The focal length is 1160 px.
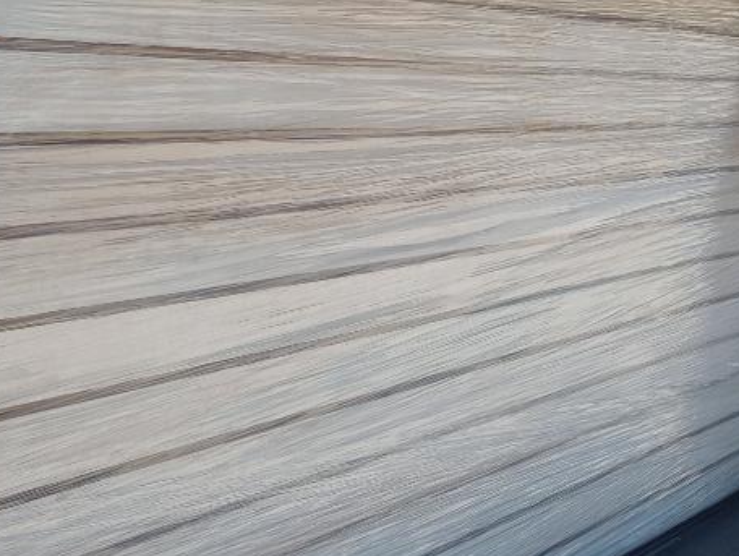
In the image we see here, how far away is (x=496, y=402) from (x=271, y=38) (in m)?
1.10

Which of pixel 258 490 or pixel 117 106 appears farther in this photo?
pixel 258 490

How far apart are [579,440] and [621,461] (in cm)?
28

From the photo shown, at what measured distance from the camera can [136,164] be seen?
1852 millimetres

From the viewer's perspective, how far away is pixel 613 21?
304 cm

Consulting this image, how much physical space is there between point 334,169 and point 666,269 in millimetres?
1493

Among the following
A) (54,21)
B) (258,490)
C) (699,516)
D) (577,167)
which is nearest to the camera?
(54,21)

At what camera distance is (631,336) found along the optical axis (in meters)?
3.29

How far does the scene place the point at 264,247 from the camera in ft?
6.90

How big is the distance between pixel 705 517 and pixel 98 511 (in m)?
2.47

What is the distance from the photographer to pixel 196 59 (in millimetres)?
1952

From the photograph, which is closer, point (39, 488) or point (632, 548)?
point (39, 488)

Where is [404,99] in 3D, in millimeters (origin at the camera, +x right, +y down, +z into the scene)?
(67, -352, 2399)

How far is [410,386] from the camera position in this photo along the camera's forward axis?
2.50m

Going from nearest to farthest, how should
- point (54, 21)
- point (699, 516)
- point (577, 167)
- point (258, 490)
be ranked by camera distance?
point (54, 21) → point (258, 490) → point (577, 167) → point (699, 516)

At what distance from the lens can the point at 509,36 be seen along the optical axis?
2680 mm

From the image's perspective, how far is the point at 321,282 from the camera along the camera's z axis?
2.24 metres

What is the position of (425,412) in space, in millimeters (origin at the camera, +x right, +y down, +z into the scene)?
(122, 297, 2555)

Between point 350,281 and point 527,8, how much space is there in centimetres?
83

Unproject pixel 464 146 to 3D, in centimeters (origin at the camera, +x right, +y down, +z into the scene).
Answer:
(20, -28, 258)

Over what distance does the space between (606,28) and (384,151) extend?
3.03 ft

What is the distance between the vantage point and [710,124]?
11.6ft

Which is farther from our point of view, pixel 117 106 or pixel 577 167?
pixel 577 167
